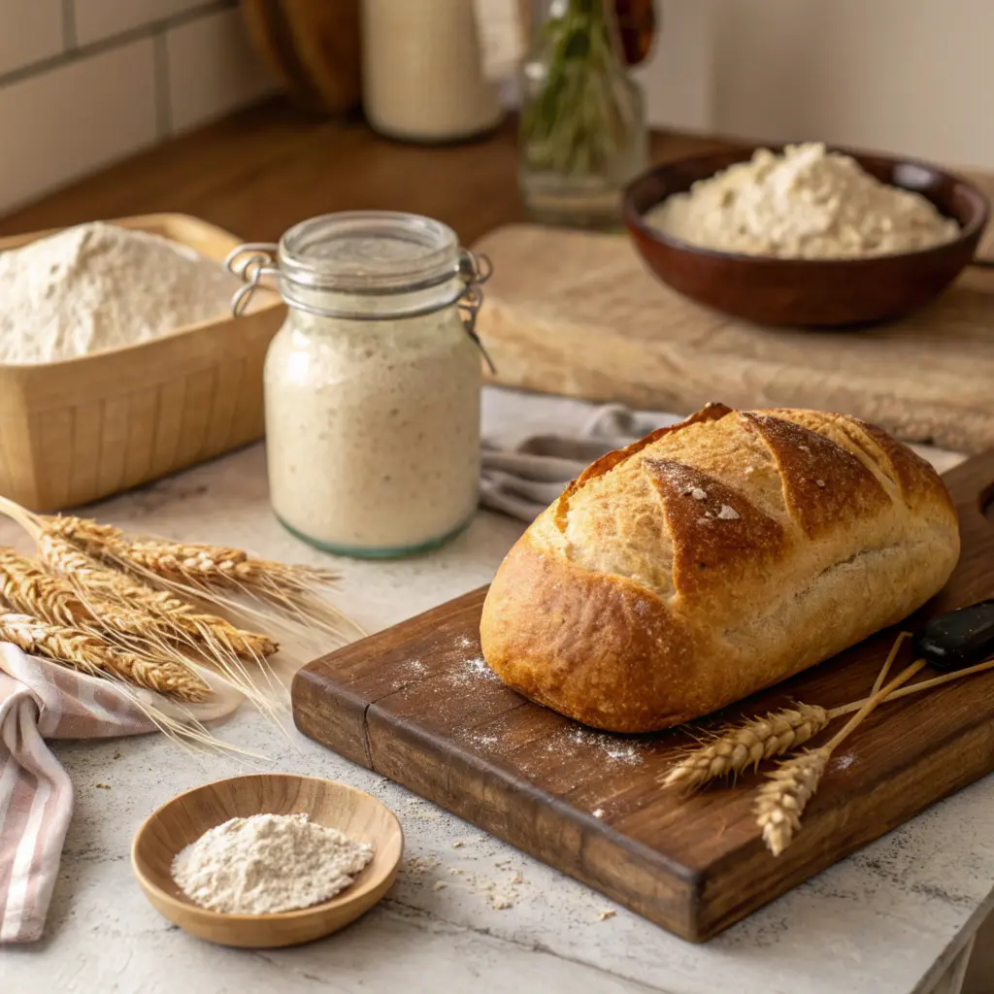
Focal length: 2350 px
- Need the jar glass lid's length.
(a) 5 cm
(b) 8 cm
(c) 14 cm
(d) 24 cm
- (b) 8 cm
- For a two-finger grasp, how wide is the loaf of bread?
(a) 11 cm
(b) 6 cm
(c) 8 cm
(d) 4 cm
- (a) 11 cm
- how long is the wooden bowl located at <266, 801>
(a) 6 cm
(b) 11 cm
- (b) 11 cm
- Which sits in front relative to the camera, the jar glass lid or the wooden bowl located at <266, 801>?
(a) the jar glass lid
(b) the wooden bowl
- (b) the wooden bowl
